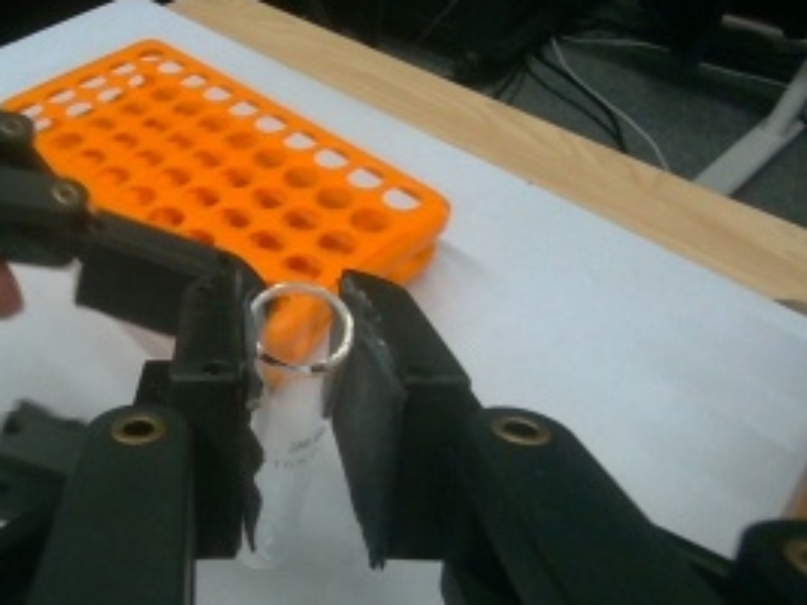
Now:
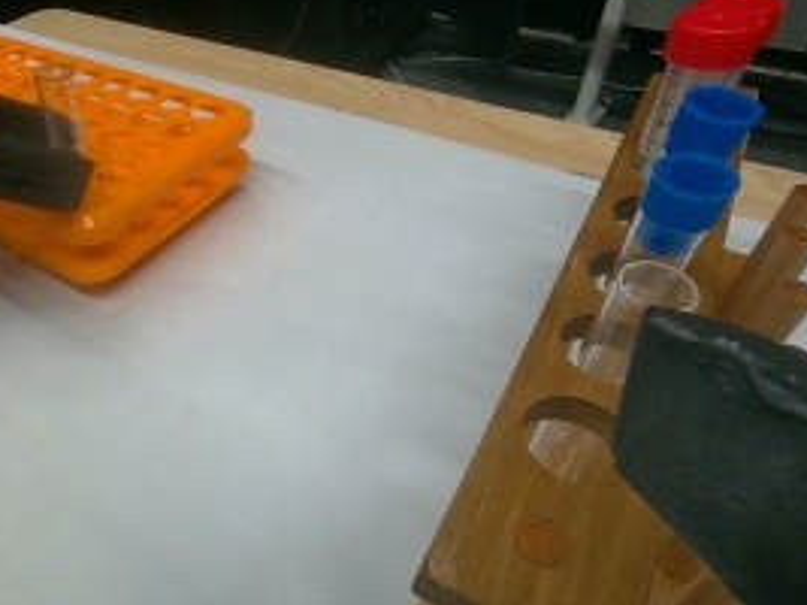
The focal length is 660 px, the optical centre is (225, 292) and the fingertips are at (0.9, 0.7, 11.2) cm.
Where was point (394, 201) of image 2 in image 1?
[590, 321]
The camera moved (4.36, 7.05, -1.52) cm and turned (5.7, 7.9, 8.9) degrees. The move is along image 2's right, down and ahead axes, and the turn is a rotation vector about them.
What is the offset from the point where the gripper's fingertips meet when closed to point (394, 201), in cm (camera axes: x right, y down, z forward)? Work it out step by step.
Same point in image 1: (590, 321)
Lens distortion: small
With the camera's turn undone = (590, 321) rotated by (-5.7, -7.9, -8.9) degrees = (486, 336)
Parallax in y = 336 − 201 = 135 px
Pixels from centre = 336 − 292 = 44 px
Depth = (focal length × move down − pixels from centre × move ahead) ÷ parallax = (660 × 7.05 − 44 × (-1.52)) ÷ 135 = (4653 − (-66.88)) ÷ 135 = 4719.88 ÷ 135 = 35.0 cm
Right of the camera = (x − centre x) × depth ÷ focal length = (394 − 225) × 35.0 ÷ 660 = 9.0 cm
Down from the camera = (y − centre y) × depth ÷ focal length = (201 − 292) × 35.0 ÷ 660 = -4.8 cm
Offset = (right, down, depth) − fingertips = (9.0, -4.8, 35.0) − (0.9, 0.7, 11.2) = (8.1, -5.5, 23.8) cm
Between the fingers? no
